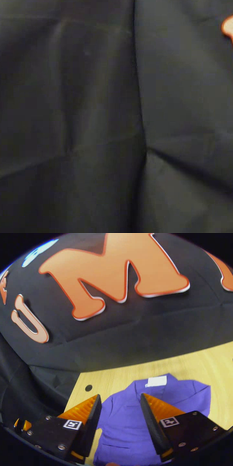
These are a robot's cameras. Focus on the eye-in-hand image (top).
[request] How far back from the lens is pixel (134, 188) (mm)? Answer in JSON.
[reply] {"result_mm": 780}
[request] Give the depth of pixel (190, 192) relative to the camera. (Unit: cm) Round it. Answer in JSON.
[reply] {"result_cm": 75}
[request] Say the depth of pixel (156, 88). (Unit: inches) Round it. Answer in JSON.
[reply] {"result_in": 32}
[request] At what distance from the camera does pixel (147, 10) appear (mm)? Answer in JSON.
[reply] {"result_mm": 836}
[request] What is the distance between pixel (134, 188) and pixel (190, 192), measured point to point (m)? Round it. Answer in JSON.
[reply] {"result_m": 0.20}
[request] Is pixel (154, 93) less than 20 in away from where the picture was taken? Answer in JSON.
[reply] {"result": false}
